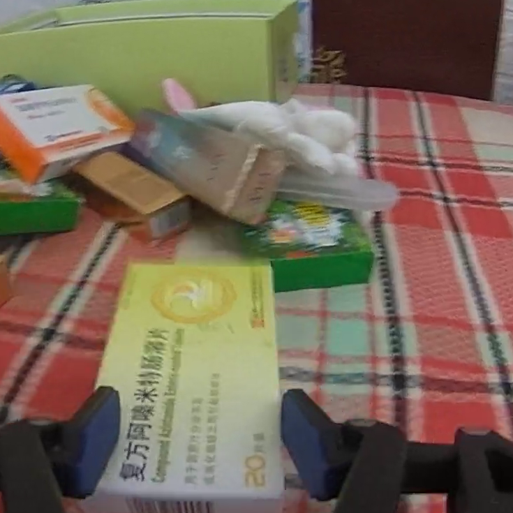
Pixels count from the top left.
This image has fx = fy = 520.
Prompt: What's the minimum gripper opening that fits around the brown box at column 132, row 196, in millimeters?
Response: 36 millimeters

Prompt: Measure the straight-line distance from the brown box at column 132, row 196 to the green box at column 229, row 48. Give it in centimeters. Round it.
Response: 15 centimeters

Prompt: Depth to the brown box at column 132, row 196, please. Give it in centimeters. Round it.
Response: 29 centimeters

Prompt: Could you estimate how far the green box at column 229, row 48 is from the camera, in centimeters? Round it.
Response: 35 centimeters

